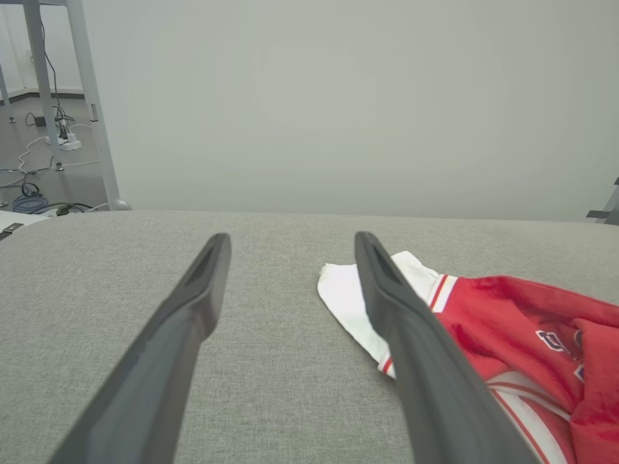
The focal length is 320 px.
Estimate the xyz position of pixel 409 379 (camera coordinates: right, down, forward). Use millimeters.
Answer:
(21, 31, 69)

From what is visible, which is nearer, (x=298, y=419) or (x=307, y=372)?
(x=298, y=419)

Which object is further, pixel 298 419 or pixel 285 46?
pixel 285 46

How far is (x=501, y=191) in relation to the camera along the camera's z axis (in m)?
0.768

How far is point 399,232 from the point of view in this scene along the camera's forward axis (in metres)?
0.463

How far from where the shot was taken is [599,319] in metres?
0.278

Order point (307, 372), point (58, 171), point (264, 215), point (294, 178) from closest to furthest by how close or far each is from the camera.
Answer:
point (307, 372) < point (264, 215) < point (294, 178) < point (58, 171)

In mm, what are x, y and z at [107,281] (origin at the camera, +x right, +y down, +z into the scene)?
(-208, 52, 307)

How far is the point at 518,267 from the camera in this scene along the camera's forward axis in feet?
1.357

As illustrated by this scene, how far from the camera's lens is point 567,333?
0.294 metres

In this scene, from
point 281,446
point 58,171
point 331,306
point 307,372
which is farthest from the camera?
point 58,171

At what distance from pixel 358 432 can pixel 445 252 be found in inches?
10.52

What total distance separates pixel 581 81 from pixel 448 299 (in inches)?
24.70

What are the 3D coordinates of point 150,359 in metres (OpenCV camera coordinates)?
(-0.032, 0.026, 0.061)

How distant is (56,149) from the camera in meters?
1.311

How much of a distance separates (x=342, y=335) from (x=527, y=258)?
1.003ft

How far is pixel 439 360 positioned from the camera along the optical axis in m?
0.066

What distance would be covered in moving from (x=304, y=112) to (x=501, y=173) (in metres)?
0.474

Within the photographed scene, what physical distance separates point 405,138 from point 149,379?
69.1 centimetres

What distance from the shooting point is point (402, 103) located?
0.629 meters

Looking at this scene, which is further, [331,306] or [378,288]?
[331,306]

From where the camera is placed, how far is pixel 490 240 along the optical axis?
475 mm

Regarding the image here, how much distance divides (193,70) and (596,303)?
0.646 metres
